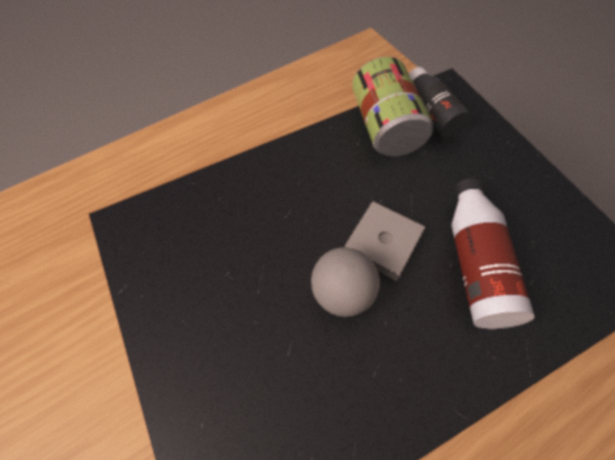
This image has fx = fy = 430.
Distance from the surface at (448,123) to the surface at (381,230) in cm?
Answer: 17
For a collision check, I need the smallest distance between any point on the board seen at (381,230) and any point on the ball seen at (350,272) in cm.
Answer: 1
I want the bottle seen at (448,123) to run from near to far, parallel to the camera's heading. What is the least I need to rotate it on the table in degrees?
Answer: 21
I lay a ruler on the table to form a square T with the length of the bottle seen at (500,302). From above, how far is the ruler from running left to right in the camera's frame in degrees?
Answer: 2
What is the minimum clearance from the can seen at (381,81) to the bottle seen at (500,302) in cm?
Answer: 7
